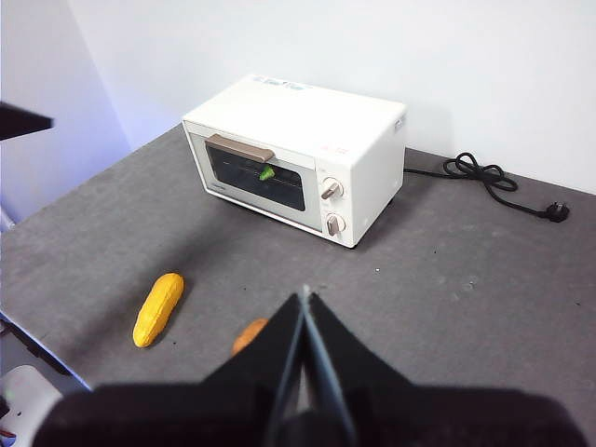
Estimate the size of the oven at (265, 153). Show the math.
Physical size ≈ 42.4 cm
Opposite edges: (187, 139), (402, 180)
Apparent size = sqrt((402 - 187)^2 + (180 - 139)^2) = 219 px
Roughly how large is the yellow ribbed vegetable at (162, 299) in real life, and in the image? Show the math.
Physical size ≈ 13.0 cm
Opposite edges: (137, 346), (177, 273)
Apparent size = sqrt((177 - 137)^2 + (346 - 273)^2) = 83 px
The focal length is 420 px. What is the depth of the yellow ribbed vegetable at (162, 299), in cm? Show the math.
Distance = focal length * physical size / apparent size = 420 * 13.0 / 83 = 65.8 cm
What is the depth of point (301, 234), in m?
0.806
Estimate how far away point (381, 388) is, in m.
0.060
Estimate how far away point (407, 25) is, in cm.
80.2
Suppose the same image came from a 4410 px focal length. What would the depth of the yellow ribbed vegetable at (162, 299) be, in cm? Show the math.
Distance = focal length * physical size / apparent size = 4410 * 13.0 / 83 = 690.7 cm
